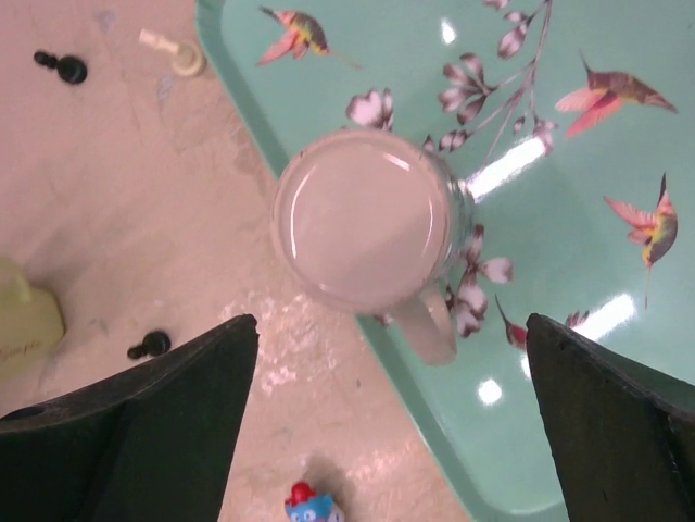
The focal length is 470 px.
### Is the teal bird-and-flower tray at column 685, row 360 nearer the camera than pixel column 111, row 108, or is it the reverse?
the teal bird-and-flower tray at column 685, row 360

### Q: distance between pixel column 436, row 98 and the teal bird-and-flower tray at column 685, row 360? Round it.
They're about 24 centimetres apart.

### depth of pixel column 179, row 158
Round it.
It's 36 centimetres away.

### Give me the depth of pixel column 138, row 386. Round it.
About 9 centimetres.

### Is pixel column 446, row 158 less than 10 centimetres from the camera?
no

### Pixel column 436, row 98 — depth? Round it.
Its depth is about 31 centimetres.

